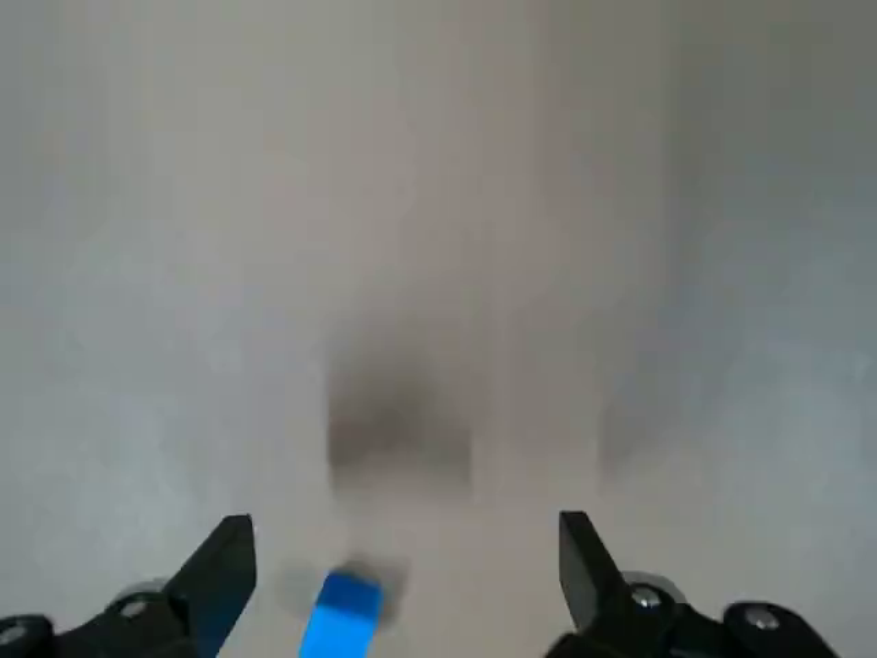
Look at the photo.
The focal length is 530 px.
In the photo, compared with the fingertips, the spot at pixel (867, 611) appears lower.
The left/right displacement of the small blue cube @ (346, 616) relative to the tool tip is 2.0 centimeters to the left.
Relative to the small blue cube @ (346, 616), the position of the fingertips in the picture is higher.
